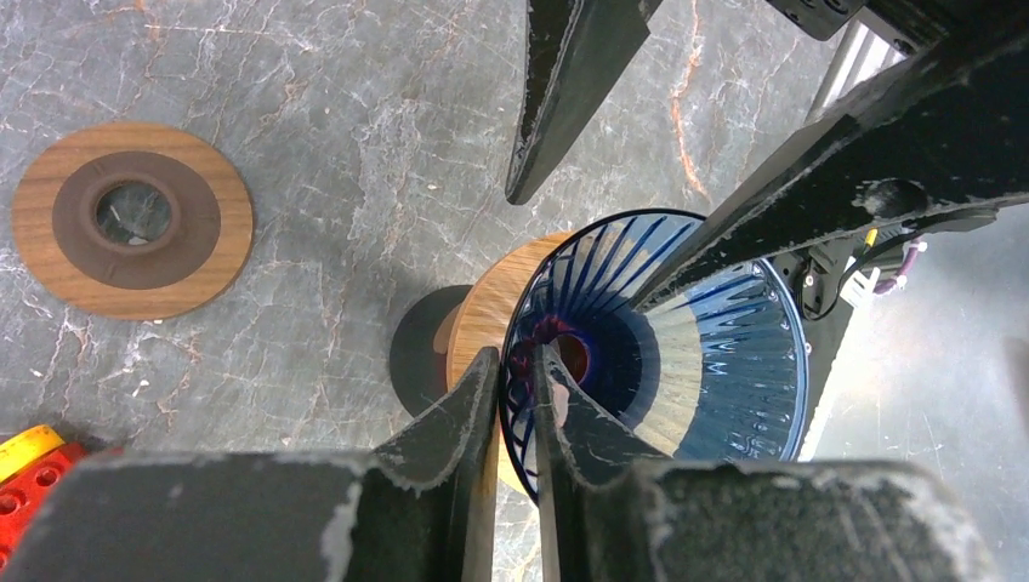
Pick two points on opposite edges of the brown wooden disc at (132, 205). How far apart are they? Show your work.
Real span ≈ 9.9 cm
Edge pixels: (132, 123), (132, 319)
Span in pixels = 319 - 123 = 196 px
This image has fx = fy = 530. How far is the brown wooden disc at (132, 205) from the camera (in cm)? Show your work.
Depth = focal length * real span / span in pixels = 530 * 9.9 / 196 = 26.8 cm
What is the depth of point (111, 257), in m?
0.25
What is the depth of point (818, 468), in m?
0.03
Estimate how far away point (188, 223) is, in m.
0.26
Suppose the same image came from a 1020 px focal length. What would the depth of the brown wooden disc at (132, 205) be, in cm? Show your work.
Depth = focal length * real span / span in pixels = 1020 * 9.9 / 196 = 51.5 cm
